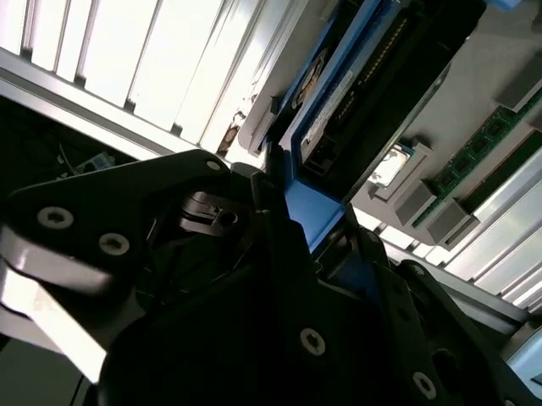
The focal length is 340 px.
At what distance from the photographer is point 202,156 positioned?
0.11 meters

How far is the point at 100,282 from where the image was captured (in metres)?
0.06

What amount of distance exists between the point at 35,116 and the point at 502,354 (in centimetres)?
136.1

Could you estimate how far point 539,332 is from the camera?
0.33m

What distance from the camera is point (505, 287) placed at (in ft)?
1.11

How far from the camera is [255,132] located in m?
0.26

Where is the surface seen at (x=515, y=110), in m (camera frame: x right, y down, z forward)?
(0.162, -0.060, 0.219)

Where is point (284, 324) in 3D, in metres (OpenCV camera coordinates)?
(0.003, 0.024, 0.065)

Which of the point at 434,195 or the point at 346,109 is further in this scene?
the point at 434,195

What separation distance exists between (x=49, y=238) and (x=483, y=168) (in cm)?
29.6

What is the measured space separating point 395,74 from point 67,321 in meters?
0.11

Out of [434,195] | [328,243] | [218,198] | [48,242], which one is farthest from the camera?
[434,195]

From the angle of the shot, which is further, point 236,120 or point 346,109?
point 236,120

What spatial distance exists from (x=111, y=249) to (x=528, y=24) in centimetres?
28.1

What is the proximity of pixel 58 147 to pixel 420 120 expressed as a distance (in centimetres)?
125.5

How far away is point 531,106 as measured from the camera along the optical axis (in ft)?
0.71

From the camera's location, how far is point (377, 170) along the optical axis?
0.844ft

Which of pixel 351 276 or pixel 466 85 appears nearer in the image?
pixel 351 276

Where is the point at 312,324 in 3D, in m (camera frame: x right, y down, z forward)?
(0.009, 0.025, 0.069)

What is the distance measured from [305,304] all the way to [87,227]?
0.159ft

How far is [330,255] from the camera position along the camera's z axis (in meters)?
0.13

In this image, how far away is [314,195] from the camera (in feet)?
0.39

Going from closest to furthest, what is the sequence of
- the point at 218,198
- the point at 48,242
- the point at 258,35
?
the point at 48,242
the point at 218,198
the point at 258,35
